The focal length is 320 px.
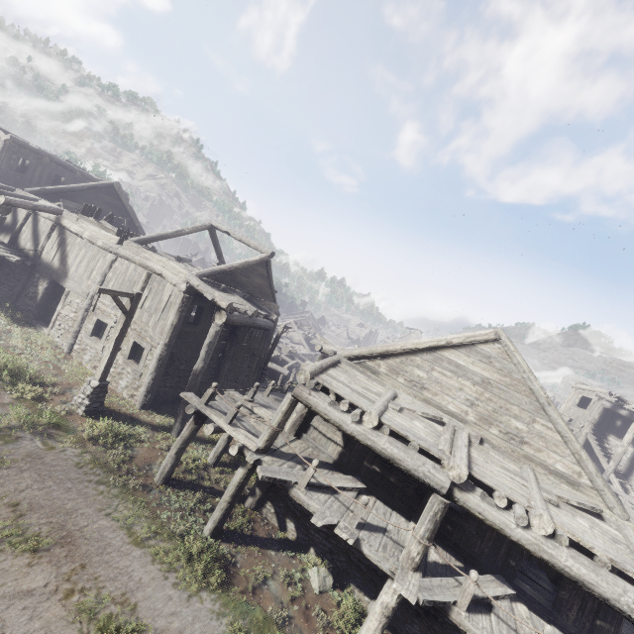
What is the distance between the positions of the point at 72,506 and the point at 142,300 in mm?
8341

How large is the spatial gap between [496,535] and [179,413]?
1124 cm

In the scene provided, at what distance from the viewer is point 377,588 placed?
9.27 metres

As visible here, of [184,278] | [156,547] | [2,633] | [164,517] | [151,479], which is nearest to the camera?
[2,633]

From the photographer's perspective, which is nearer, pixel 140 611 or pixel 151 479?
pixel 140 611

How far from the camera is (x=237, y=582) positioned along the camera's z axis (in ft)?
27.1

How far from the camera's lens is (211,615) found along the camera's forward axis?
7.01 metres

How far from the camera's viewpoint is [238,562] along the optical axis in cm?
883

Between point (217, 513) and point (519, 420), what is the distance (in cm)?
906

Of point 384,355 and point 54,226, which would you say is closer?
point 384,355

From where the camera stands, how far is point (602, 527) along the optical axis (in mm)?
7559

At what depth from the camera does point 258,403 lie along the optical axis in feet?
40.5

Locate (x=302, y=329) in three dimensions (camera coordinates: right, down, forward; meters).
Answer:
(-2.11, 1.82, 46.56)

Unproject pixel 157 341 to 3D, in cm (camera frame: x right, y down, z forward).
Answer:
(-676, 103, 1340)

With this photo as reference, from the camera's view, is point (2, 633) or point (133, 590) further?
point (133, 590)

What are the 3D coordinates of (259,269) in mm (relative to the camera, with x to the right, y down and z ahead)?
(-3262, -2649, 17844)

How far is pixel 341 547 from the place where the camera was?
9.82 meters

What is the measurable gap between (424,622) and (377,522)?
3431 millimetres

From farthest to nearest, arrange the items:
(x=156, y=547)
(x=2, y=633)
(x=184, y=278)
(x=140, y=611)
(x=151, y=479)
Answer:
(x=184, y=278)
(x=151, y=479)
(x=156, y=547)
(x=140, y=611)
(x=2, y=633)

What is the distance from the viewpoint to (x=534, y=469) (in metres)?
8.78

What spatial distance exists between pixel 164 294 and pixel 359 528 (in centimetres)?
1150

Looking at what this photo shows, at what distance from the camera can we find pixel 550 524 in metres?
6.70

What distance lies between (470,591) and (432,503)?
1.82 m
